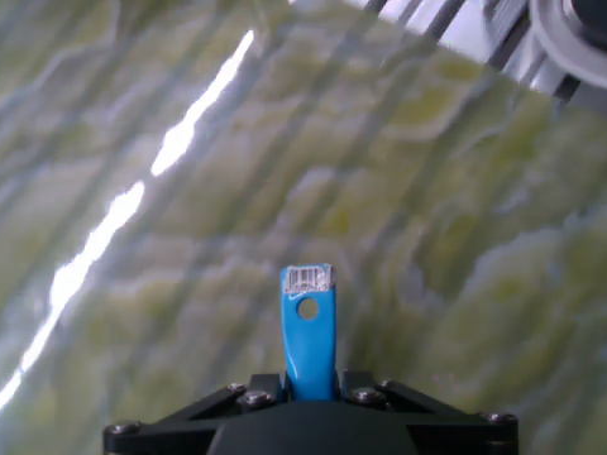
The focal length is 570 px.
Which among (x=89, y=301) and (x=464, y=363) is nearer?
(x=464, y=363)

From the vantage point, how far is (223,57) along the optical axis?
34.2 centimetres

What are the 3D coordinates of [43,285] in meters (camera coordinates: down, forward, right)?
(0.032, 0.321, -0.143)

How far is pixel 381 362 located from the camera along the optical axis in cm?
28.2

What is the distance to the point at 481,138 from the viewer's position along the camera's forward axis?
0.998 ft

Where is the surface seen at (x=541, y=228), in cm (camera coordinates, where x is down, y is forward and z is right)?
(0.0, 28.7, 12.1)

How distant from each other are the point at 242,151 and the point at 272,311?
0.093 meters

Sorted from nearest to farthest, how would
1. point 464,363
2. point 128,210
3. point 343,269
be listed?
point 464,363 < point 343,269 < point 128,210

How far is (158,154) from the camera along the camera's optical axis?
0.332 metres

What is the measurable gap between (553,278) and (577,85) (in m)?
0.107

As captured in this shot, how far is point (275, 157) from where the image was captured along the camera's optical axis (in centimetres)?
32.0

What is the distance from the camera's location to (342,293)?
0.294m

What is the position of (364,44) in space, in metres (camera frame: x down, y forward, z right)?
(-0.106, 0.330, 0.036)

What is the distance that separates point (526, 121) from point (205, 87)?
0.183 metres

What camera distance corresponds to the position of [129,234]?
1.054 ft

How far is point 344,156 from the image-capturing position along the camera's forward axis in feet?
1.029

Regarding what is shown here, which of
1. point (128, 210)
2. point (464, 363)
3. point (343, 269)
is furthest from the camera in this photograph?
point (128, 210)

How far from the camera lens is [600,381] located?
0.264 meters

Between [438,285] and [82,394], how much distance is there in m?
0.192

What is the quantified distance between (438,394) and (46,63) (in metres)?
0.302

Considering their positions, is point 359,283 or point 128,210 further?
point 128,210

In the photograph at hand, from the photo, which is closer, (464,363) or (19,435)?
(464,363)

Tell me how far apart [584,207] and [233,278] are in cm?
18.5
